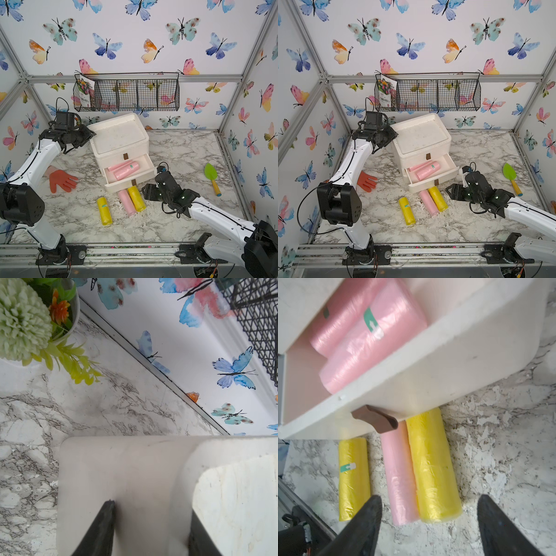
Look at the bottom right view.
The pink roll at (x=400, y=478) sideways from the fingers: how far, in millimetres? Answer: left: 34 millimetres
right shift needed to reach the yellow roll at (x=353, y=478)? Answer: no
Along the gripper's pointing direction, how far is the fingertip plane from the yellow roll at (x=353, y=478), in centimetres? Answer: 13.3 centimetres
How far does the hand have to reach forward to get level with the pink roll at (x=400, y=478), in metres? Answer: 0.091 metres
